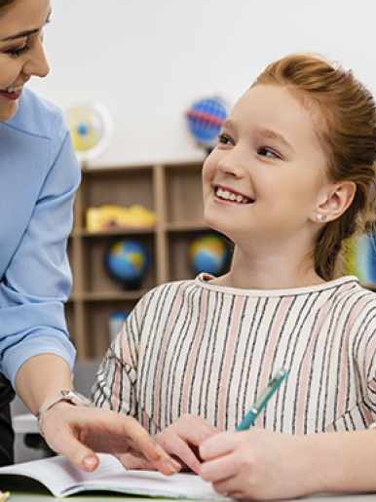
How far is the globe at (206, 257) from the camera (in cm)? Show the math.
Endpoints: (212, 234), (212, 275)
True size ≈ 24.9 cm
Size in the image = 275 - 234 = 41 px
Focal length ≈ 680 px
Distance = focal length * true size / size in the image = 680 * 24.9 / 41 = 413.0 cm
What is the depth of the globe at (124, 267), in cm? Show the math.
Endpoints: (127, 239), (127, 289)
True size ≈ 32.1 cm
Size in the image = 289 - 239 = 50 px
Distance = focal length * true size / size in the image = 680 * 32.1 / 50 = 436.6 cm
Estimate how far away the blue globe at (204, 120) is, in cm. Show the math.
Endpoints: (209, 97), (210, 149)
True size ≈ 32.5 cm
Size in the image = sqrt((210 - 209)^2 + (149 - 97)^2) = 52 px
Distance = focal length * true size / size in the image = 680 * 32.5 / 52 = 425.0 cm
